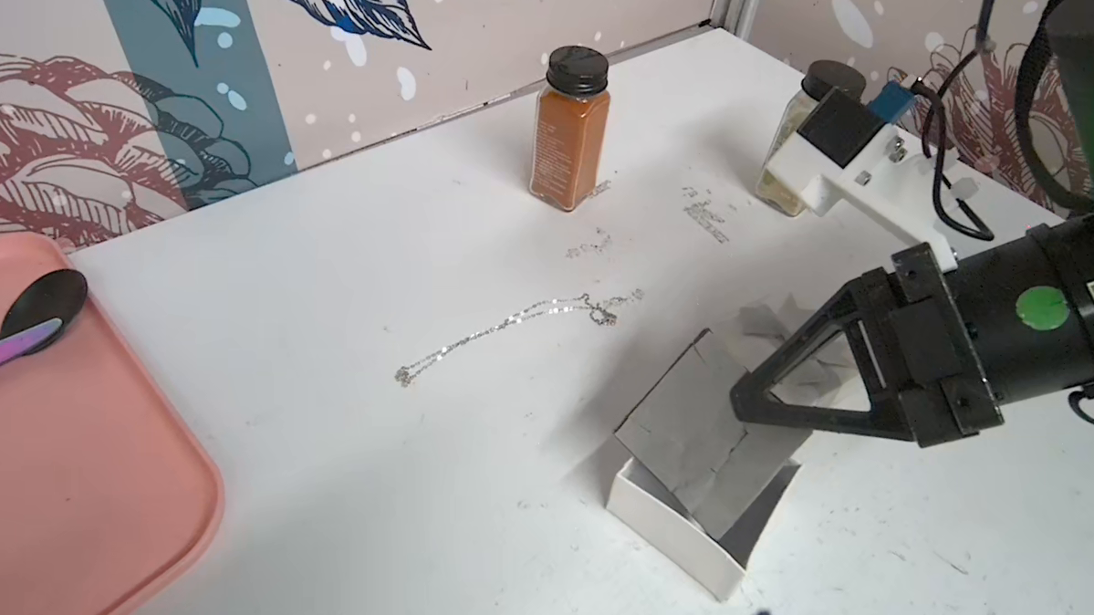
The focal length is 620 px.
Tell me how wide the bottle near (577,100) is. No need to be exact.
0.05 metres.
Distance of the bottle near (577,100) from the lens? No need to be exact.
0.42 metres.
